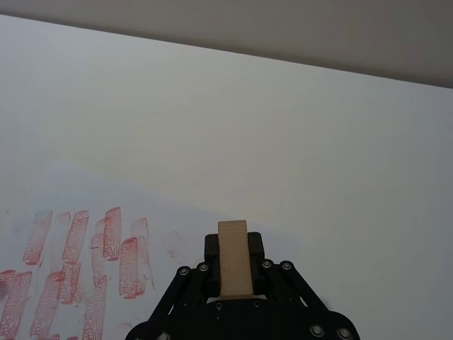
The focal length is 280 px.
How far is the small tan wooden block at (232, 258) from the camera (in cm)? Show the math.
Real size ≈ 1.6 cm
Edge pixels: (219, 259), (248, 257)
Size in the image = √((248 - 219)² + (259 - 257)²) = 29 px
Distance from the camera = focal length · real size / size in the image = 280 · 1.6 / 29 = 15.4 cm
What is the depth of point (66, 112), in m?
0.279
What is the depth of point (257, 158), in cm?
23.6
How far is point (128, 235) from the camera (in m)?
0.206
